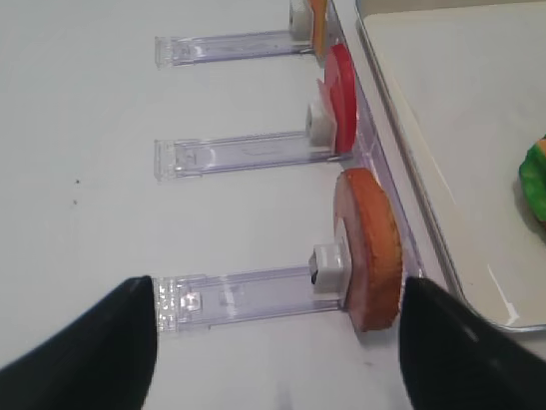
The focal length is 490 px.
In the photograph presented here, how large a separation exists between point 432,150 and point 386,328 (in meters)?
0.163

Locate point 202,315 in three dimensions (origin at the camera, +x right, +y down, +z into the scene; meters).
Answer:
(-0.047, 0.074, 0.330)

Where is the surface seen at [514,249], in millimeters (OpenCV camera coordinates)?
(167, 31, 342)

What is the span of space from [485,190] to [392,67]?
0.150 metres

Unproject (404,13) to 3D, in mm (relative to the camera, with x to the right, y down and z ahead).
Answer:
(134, -195, 492)

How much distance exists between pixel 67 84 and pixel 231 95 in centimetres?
15.6

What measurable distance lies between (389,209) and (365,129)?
15.5cm

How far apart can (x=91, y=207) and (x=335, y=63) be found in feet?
0.708

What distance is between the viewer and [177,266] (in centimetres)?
35.1

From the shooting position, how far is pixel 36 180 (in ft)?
1.316

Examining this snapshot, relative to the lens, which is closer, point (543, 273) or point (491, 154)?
point (543, 273)

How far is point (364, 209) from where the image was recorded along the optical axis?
0.831 ft

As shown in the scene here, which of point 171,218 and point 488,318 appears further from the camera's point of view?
point 171,218

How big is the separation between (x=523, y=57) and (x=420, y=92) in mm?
105

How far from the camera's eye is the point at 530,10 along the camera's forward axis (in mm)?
479

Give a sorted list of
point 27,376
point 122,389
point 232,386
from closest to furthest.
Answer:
point 27,376, point 122,389, point 232,386

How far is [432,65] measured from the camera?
0.448m

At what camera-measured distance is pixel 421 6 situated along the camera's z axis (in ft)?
1.611

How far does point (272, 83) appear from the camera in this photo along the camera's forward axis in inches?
17.69

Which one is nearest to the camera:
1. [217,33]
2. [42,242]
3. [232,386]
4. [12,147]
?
[232,386]

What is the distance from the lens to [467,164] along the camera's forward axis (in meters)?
0.383

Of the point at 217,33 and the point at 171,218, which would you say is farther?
the point at 217,33

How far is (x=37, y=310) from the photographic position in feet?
1.118
